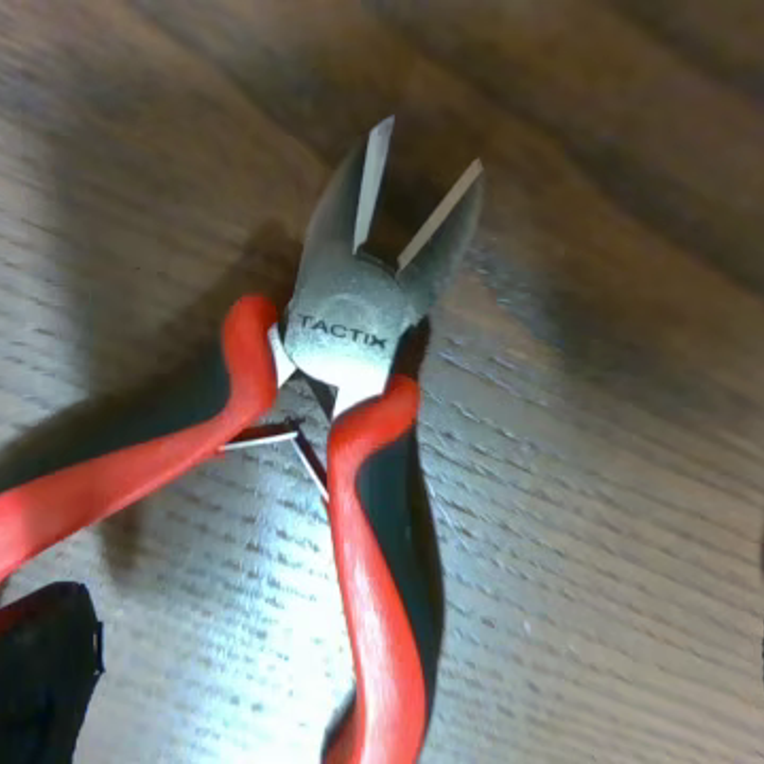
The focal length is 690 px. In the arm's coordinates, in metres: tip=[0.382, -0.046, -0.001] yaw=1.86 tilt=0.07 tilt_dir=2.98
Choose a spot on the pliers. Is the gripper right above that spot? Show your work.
Pliers: pixel (359, 304)
Where the gripper would land: (425, 627)
Gap right in the picture: about -0.007 m
Gap up in the picture: about 0.047 m
Picture right, in the arm's axes = (cos(yaw), sin(yaw)) = (cos(1.86), sin(1.86)) = (-0.285, 0.958)
Picture up, in the arm's axes = (-sin(yaw), cos(yaw)) = (-0.958, -0.285)
Move = gap right * picture right + gap up * picture up = -0.007 * (-0.285, 0.958) + 0.047 * (-0.958, -0.285) = (-0.043, -0.020) m
Goal = tip + move = (0.382, -0.046) + (-0.043, -0.020) = (0.339, -0.066) m
Distance to move = sqrt((-0.043)^2 + (-0.020)^2) = 0.047 m
Lined up (within 0.02 m)? 0.047 >= 0.02, so no
